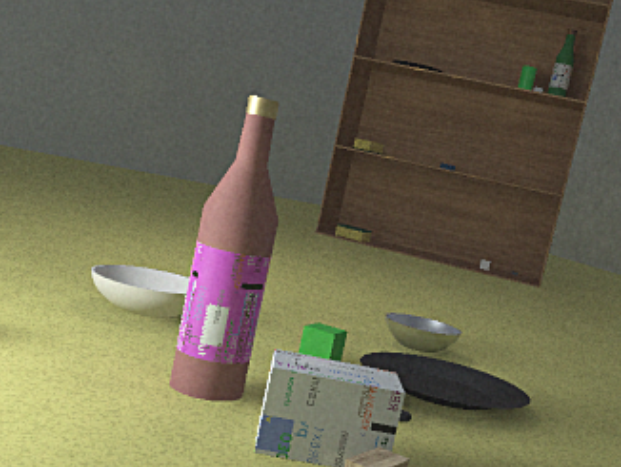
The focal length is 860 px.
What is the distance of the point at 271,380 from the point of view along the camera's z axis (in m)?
0.72

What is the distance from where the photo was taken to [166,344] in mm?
1039

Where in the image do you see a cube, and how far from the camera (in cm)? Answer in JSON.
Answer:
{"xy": [322, 342], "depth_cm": 108.9}

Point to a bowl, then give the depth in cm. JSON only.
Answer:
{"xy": [421, 338], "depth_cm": 127.7}

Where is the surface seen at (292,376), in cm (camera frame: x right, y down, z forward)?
(-1.5, 12.1, 72.4)

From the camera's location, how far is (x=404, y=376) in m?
1.10

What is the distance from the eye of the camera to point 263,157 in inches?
33.71

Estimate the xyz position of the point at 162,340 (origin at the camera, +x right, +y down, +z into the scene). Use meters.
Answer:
(-0.180, 0.130, 1.054)

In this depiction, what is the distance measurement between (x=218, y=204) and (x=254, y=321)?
4.82 inches

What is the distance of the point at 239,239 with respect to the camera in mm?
837

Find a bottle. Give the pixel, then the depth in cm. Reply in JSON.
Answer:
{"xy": [229, 269], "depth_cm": 83.9}

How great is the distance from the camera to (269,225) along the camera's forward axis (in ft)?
2.79

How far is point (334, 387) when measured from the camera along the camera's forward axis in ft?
2.38

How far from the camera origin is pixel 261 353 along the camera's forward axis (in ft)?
3.57
